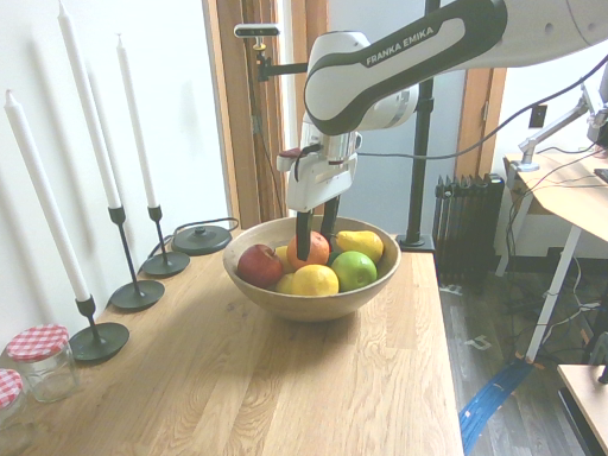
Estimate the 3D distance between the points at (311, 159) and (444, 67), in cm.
25.1
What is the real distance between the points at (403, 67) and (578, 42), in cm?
17.0
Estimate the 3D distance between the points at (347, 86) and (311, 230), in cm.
26.7
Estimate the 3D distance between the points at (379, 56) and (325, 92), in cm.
7.5
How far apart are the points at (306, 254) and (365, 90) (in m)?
0.310
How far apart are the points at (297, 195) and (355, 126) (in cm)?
14.7
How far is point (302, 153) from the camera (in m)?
0.687
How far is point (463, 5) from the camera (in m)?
0.470
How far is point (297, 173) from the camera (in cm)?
69.1
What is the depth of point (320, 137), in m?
0.714
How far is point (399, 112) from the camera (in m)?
0.638
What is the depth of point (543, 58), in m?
0.494
